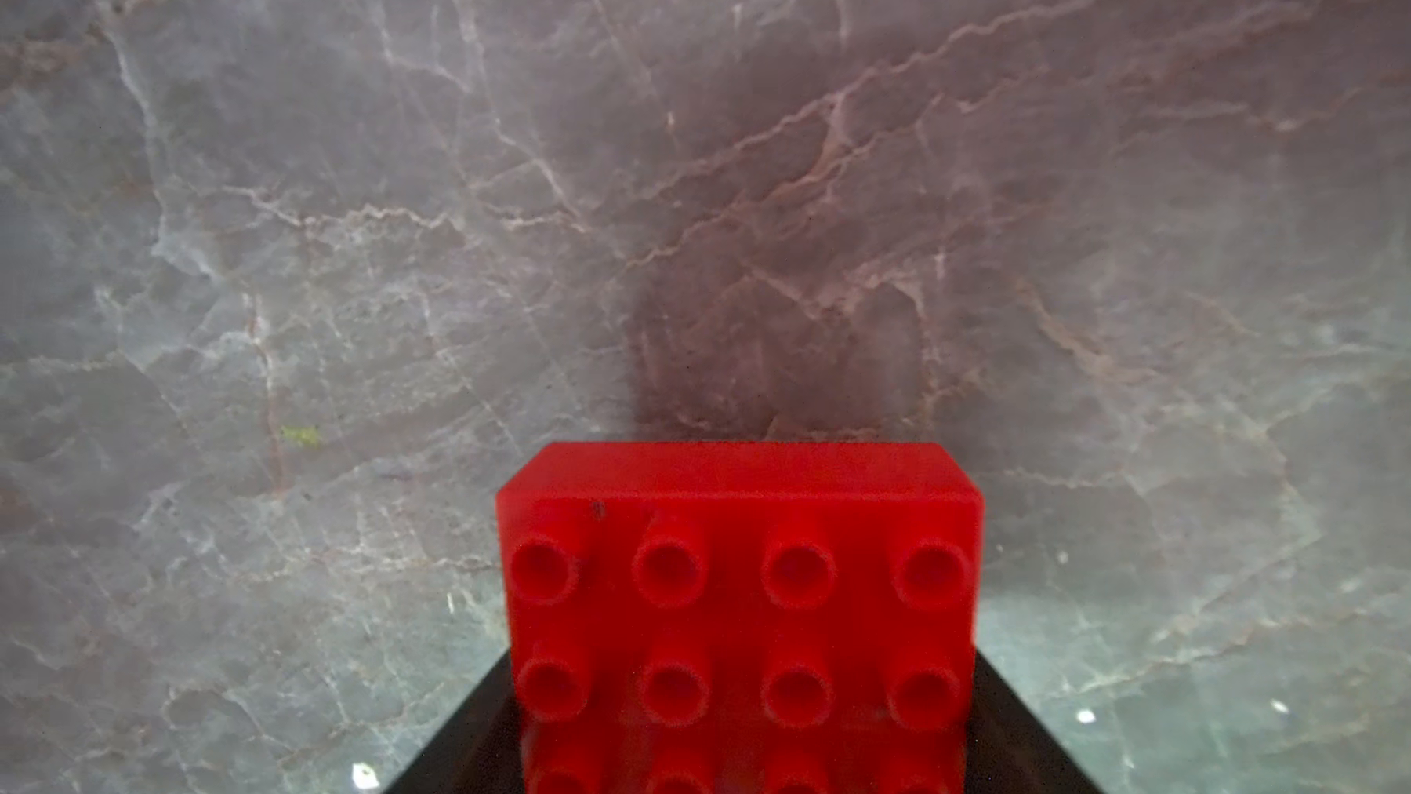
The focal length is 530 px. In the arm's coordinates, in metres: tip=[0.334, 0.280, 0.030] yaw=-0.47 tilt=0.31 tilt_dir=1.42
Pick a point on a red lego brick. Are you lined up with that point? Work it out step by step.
Red lego brick: at (745, 588)
Going straight down, the gripper lands at: (746, 655)
Offset right in the picture ≈ 0.002 m
Offset up in the picture ≈ 0.026 m
Picture right, in the arm's axes = (cos(yaw), sin(yaw)) = (cos(-0.47), sin(-0.47)) = (0.892, -0.453)
Picture up, in the arm's axes = (-sin(yaw), cos(yaw)) = (0.453, 0.892)
Move = offset right × picture right + offset up × picture up = 0.002 × (0.892, -0.453) + 0.026 × (0.453, 0.892) = (0.014, 0.022) m
New position = tip + move = (0.334, 0.280) + (0.014, 0.022) = (0.348, 0.302) m
Distance to move = √(0.014² + 0.022²) = 0.026 m
Lined up (within 0.02 m)? 0.026 ≥ 0.02, so no
